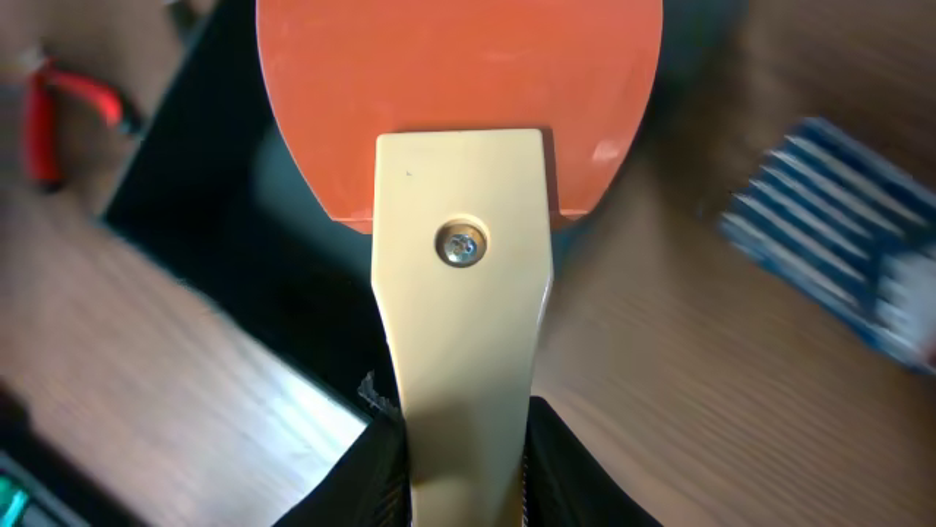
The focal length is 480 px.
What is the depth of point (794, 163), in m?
0.251
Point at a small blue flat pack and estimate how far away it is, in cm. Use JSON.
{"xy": [841, 234], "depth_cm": 24.7}
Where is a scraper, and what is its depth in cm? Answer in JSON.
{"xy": [461, 103], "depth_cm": 7.8}
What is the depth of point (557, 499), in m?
0.063
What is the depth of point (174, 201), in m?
0.248
